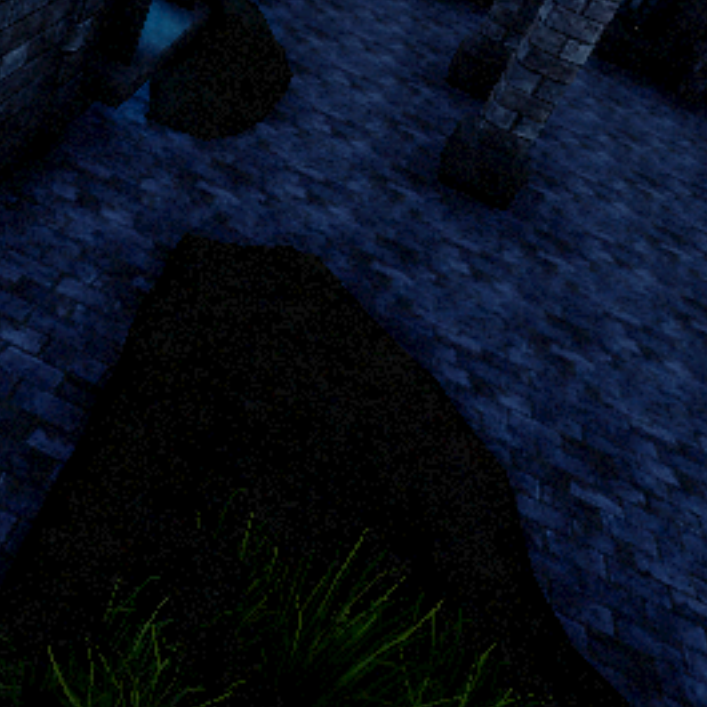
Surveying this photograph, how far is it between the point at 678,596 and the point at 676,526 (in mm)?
592

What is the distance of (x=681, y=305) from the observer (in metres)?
8.68

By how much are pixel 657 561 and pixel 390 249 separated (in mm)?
2845

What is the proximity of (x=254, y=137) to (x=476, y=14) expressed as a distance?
8.55 metres

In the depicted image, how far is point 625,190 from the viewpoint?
10551 mm

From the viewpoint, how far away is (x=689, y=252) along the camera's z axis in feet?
32.3

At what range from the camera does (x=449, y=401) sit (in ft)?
19.3

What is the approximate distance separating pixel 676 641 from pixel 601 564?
19.1 inches

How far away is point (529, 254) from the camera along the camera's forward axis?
26.6ft

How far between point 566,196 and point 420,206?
8.00 feet

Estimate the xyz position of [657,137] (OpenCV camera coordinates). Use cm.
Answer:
(430, -324, 1293)

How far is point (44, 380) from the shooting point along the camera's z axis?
4.40 m

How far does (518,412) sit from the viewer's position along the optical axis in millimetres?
6176

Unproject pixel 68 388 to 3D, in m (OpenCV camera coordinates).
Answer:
(-1.53, 0.17, 4.44)

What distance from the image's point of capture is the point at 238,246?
238 inches

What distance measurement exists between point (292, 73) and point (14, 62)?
4.89 metres

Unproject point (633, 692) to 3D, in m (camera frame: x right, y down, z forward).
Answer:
(1.30, 1.58, 4.84)

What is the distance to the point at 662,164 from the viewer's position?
39.4 ft
